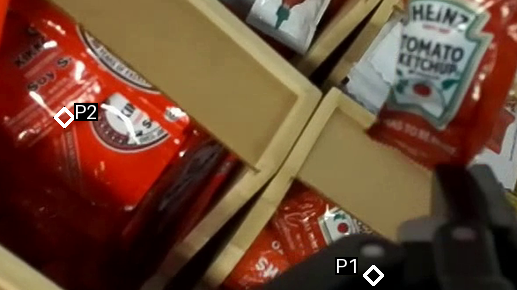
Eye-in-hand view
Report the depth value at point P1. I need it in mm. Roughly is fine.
114
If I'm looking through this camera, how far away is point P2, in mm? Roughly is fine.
268
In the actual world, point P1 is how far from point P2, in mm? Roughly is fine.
185
